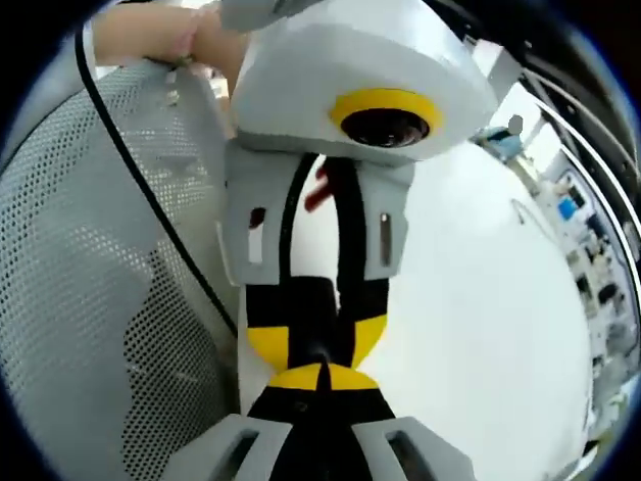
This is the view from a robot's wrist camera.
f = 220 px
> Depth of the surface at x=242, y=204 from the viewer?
0.083 m
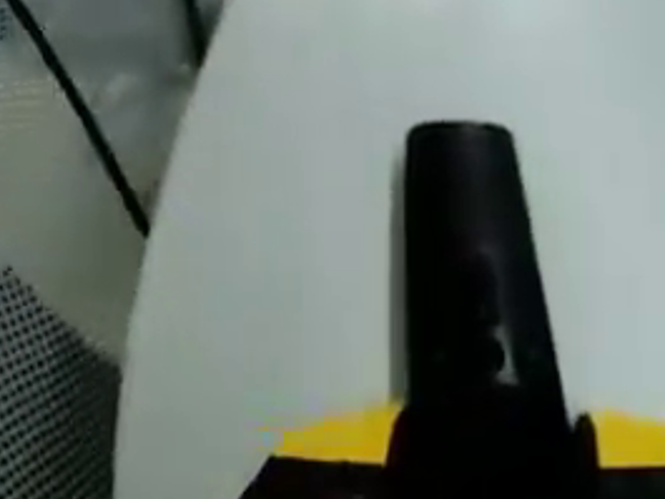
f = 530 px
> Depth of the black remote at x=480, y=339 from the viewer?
0.115 m
